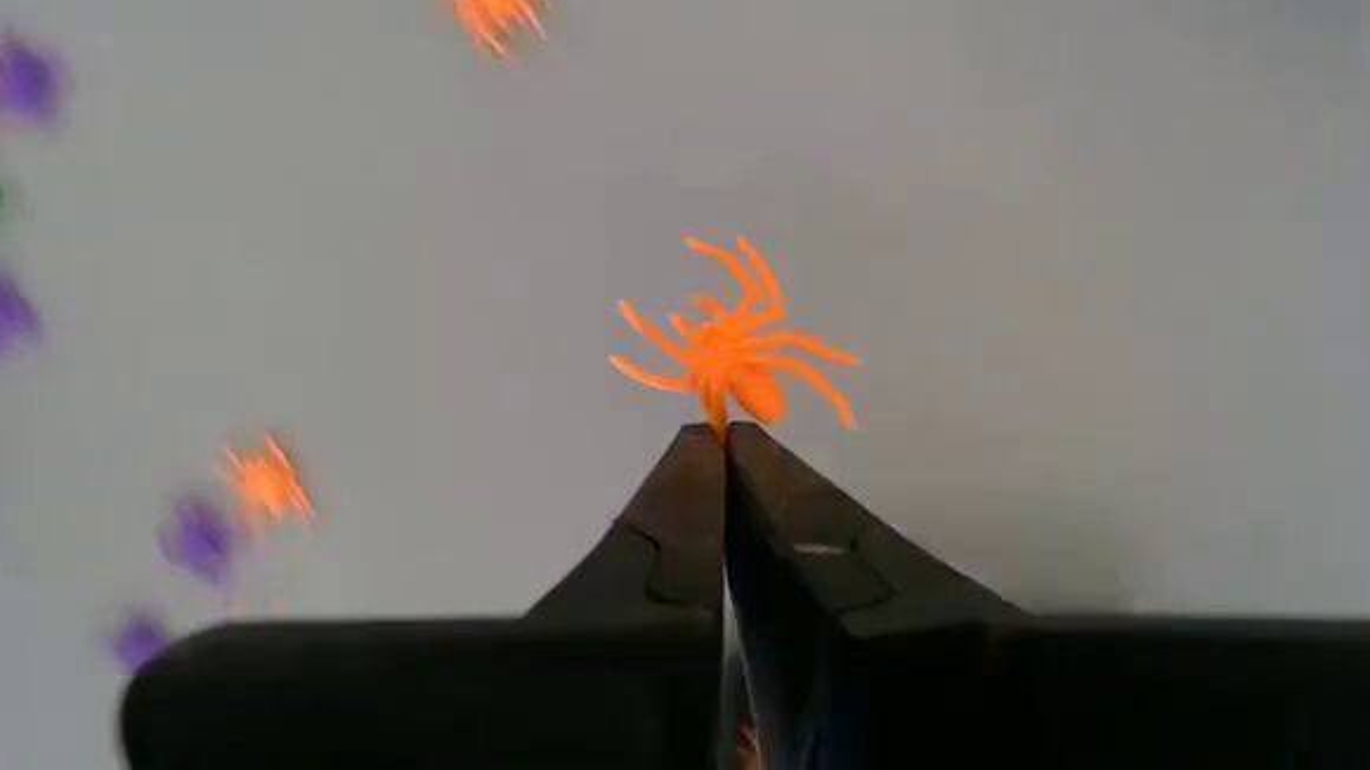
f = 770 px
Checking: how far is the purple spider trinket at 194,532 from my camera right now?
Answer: approximately 27.0 cm
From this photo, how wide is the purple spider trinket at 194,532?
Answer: approximately 2.6 cm
